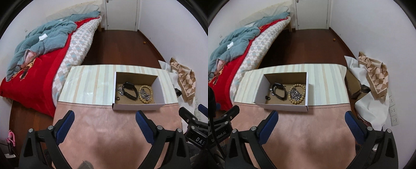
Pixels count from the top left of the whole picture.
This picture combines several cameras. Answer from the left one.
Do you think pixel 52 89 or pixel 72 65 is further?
pixel 72 65

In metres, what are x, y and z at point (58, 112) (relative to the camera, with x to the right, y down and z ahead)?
(-0.195, 0.100, 0.285)

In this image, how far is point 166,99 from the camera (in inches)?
11.16

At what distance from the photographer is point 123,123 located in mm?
256

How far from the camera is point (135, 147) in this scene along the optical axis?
0.203m

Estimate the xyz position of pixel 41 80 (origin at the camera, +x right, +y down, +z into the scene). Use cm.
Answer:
(-31.9, -3.9, 30.6)

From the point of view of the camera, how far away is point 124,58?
110.6cm

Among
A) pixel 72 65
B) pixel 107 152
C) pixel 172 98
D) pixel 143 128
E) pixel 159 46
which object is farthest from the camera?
pixel 159 46

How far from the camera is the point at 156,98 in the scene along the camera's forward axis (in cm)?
27.2

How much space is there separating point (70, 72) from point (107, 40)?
4.612 feet

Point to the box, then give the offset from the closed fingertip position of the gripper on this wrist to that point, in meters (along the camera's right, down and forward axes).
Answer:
(136, 107), offset (0.101, 0.025, 0.102)

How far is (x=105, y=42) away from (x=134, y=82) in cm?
137.7

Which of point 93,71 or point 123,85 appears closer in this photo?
point 123,85

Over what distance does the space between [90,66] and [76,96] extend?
0.587ft

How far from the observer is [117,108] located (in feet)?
0.868

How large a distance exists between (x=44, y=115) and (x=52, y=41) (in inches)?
31.41

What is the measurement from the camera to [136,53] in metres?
1.158

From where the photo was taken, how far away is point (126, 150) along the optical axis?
20.3cm
